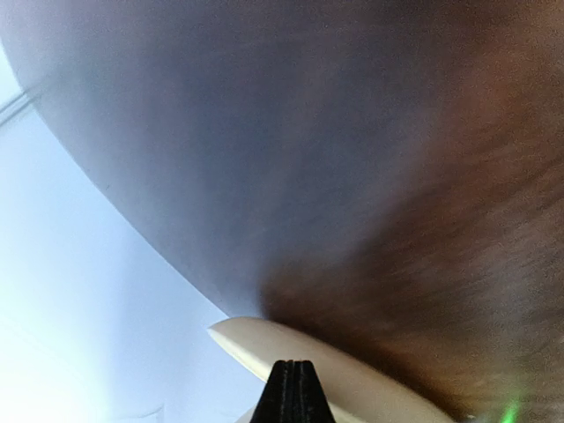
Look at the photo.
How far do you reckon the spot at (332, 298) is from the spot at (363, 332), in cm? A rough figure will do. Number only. 2
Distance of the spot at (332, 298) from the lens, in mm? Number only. 99
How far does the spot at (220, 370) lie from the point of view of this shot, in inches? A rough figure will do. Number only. 12
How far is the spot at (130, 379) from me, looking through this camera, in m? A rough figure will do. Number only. 0.28
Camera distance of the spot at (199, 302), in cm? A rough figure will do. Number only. 32
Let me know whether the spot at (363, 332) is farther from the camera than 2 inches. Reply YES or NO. YES
